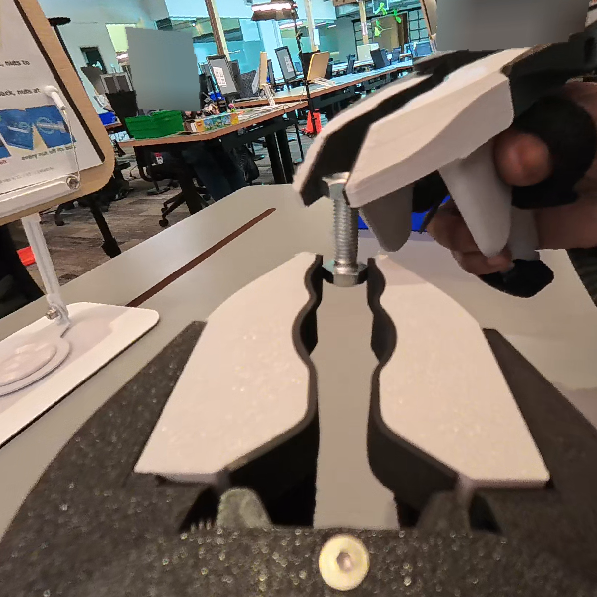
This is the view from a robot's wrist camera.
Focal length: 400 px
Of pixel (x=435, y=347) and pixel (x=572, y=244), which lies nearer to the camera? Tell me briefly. Pixel (x=435, y=347), it seems.
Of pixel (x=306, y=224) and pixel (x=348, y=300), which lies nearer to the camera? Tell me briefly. Pixel (x=348, y=300), it seems.
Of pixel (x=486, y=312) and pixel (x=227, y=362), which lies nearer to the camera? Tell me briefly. Pixel (x=227, y=362), it seems.
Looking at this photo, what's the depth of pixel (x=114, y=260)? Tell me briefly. About 26.2 inches.
